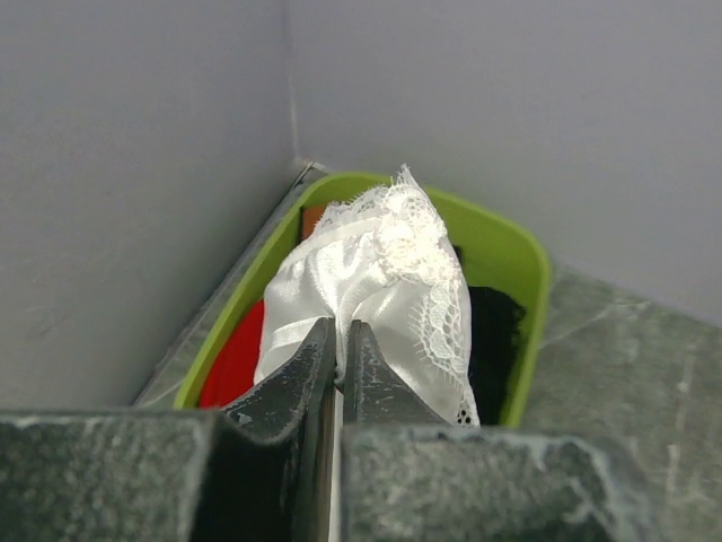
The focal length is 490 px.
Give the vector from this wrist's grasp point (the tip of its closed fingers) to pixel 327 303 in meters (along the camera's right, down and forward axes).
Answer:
(-0.006, -0.008, 0.003)

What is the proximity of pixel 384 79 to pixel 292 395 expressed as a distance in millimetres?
488

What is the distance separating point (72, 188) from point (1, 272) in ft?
0.241

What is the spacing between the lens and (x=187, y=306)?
558mm

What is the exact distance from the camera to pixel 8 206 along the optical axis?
31.0cm

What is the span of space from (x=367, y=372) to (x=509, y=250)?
45.9 cm

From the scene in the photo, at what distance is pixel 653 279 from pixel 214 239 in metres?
0.503

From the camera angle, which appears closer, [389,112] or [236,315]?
[236,315]

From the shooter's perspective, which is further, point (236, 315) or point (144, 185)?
point (236, 315)

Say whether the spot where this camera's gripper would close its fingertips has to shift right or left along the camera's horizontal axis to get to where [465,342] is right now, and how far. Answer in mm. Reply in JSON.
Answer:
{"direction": "right", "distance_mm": 37}

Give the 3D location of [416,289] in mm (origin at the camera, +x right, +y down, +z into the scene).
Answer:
(18, 6, 157)

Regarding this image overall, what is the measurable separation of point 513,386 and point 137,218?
0.365m

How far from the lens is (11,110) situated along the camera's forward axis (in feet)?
0.946

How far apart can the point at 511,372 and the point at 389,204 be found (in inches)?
13.06

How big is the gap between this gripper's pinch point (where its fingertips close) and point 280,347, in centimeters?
2.3

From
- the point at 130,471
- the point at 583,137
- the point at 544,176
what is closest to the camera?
the point at 130,471

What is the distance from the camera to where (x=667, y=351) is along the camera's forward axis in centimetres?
53.1

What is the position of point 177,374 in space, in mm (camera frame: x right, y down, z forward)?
(-191, 108, 510)

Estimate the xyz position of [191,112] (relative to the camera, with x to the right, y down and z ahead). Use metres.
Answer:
(-0.152, -0.142, 0.438)

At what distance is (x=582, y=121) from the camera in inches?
17.59

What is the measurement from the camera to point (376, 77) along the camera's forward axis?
52.1 centimetres

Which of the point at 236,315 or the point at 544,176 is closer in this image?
the point at 236,315

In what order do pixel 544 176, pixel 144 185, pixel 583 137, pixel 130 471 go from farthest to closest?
pixel 544 176 > pixel 583 137 > pixel 144 185 > pixel 130 471

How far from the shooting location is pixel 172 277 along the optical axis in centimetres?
50.8

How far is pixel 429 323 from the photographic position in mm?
154

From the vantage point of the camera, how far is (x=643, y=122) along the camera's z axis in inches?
16.56

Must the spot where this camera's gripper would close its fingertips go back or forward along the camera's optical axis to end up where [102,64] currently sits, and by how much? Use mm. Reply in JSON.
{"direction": "forward", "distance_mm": 185}
